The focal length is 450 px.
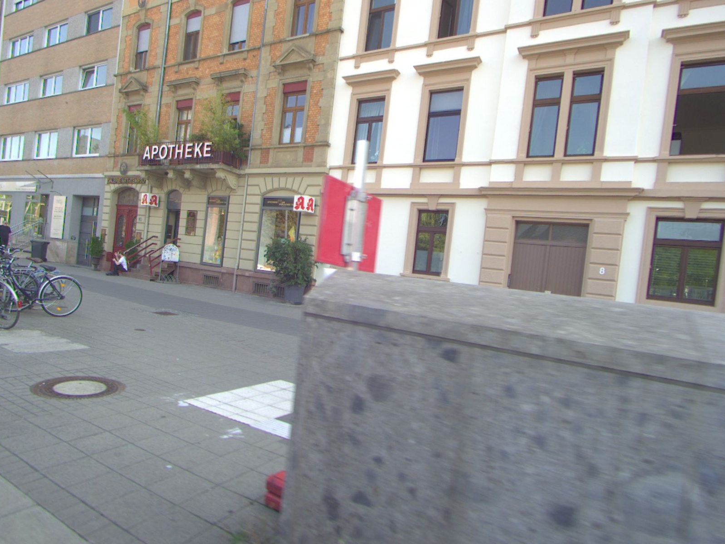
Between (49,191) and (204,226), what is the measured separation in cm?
1286

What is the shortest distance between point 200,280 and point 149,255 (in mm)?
2145

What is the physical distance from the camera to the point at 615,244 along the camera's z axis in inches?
432

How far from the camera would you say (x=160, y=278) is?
1783cm

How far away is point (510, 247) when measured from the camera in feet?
40.1

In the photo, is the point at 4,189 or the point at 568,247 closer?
the point at 568,247

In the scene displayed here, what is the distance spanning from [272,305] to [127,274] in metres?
8.12

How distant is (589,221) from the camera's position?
11.4 meters

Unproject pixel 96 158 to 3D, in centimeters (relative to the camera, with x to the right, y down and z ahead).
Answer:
(-1346, -551, 2227)

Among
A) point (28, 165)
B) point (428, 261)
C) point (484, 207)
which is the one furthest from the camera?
point (28, 165)

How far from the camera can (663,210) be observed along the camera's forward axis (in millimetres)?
10728

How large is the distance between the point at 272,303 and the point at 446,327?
18.7 ft

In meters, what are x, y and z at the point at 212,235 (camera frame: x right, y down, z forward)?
(-6.26, -1.47, 18.42)

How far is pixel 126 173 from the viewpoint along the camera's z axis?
20.4 meters

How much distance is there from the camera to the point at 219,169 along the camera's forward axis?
1643cm

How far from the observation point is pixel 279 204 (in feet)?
52.9

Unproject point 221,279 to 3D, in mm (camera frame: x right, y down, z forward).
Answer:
(-5583, 284, 17460)

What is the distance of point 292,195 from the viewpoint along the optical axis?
16.0m

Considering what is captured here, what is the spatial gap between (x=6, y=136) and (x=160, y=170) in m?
17.4

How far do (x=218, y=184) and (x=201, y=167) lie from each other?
3.70ft

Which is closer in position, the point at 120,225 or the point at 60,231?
the point at 120,225

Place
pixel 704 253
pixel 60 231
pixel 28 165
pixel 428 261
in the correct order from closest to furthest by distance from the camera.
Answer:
pixel 704 253 → pixel 428 261 → pixel 60 231 → pixel 28 165

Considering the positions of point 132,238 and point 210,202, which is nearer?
point 210,202
